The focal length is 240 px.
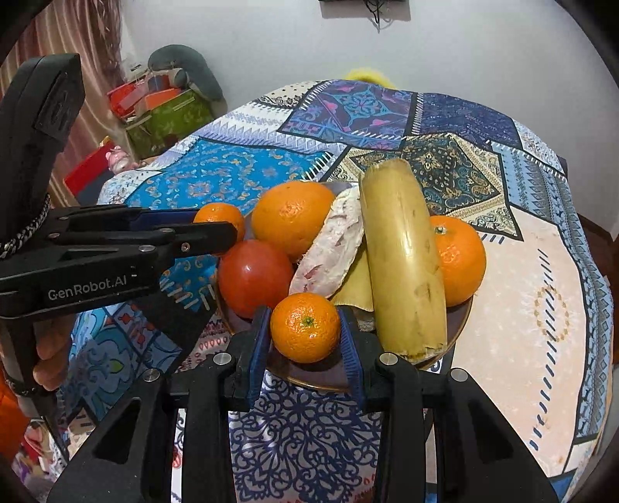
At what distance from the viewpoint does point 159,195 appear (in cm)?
26.2

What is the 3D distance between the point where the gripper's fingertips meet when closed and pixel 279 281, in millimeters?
27

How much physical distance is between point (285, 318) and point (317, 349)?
0.067ft

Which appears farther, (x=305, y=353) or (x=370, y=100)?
(x=370, y=100)

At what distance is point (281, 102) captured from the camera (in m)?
0.39

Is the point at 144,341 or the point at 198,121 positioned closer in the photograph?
the point at 144,341

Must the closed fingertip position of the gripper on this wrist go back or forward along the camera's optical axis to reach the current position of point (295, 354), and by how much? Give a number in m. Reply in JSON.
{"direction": "back", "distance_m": 0.027}

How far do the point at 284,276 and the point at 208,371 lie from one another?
7.7cm

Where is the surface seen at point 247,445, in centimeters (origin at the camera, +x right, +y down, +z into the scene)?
(-3.4, 11.6, 11.1)

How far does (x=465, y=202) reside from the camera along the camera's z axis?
222 mm

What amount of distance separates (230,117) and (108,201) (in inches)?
10.40

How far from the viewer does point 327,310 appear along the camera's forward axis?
107 mm

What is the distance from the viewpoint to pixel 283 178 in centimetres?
26.5

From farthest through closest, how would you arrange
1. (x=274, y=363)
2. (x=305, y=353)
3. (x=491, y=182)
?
(x=491, y=182), (x=274, y=363), (x=305, y=353)

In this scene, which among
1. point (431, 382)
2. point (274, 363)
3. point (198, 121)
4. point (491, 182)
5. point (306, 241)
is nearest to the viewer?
point (431, 382)

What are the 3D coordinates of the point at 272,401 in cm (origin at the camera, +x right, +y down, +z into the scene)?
(-1.8, 9.1, 12.9)

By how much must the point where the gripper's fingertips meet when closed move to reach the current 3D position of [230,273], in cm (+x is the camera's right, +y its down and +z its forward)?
(-4.3, -2.7, 0.8)

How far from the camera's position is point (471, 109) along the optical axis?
304mm

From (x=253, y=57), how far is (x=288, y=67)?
0.23m

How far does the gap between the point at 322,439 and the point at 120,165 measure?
982 mm

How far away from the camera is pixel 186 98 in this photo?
109.9 centimetres

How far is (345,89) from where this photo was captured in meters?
0.40

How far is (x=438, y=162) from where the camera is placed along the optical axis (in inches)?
9.76

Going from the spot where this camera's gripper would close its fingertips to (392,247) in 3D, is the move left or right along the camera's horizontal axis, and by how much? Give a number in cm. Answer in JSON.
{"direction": "right", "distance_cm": 4.1}

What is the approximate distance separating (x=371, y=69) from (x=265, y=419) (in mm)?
1295

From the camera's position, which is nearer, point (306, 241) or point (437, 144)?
point (306, 241)

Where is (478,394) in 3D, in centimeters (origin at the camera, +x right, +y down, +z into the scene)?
(5.6, 4.4, 5.2)
